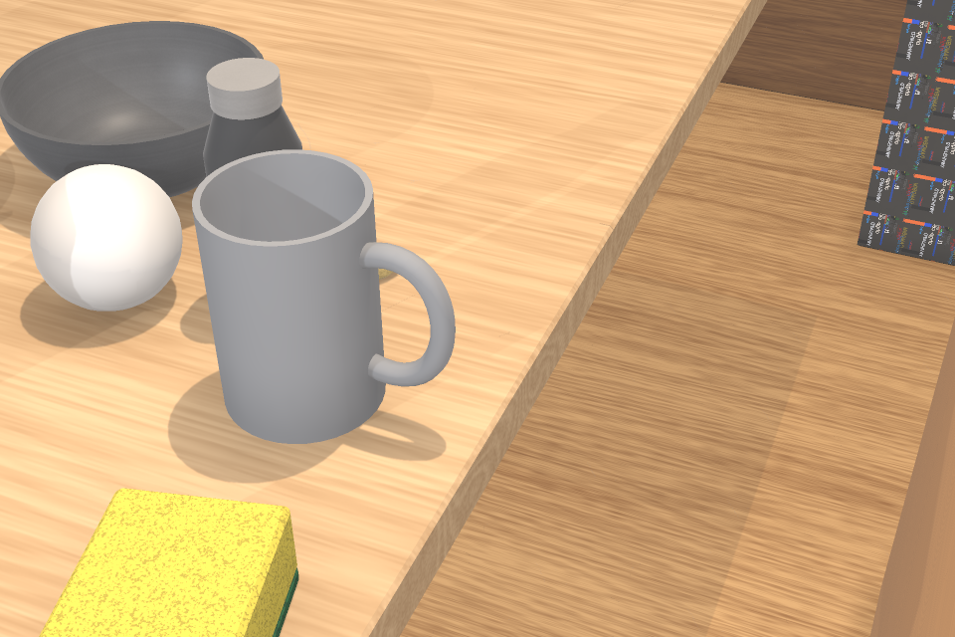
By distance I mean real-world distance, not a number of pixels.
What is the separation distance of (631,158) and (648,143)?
0.063 ft

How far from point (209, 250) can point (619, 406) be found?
1.409 metres

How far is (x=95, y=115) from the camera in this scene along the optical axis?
2.368ft

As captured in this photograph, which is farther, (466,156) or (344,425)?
(466,156)

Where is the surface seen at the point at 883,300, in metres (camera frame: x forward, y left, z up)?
(2.052, -0.640, 0.029)

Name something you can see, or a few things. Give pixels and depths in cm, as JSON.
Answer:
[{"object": "mug", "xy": [305, 295], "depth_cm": 48.9}, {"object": "bowl", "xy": [119, 100], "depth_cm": 72.9}]

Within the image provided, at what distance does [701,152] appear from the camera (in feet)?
7.925

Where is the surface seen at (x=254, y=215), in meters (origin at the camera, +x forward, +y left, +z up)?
(0.538, 0.092, 0.042)

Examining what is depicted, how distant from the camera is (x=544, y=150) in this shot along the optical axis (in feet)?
2.358

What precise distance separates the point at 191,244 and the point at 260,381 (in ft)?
0.516

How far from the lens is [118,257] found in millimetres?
565

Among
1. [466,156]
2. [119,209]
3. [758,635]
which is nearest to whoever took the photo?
[119,209]

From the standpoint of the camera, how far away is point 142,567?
43.2 centimetres

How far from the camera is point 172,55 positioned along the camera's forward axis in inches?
28.74

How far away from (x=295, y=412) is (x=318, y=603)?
87mm

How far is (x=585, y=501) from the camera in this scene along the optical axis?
5.611ft

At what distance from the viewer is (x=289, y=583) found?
0.463 m
